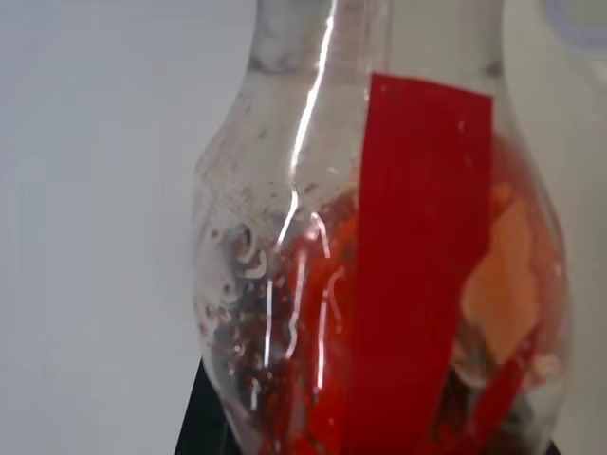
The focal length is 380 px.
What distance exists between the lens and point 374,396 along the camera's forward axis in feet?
0.210

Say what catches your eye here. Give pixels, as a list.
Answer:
- red label strip (417, 265)

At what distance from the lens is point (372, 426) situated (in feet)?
0.190
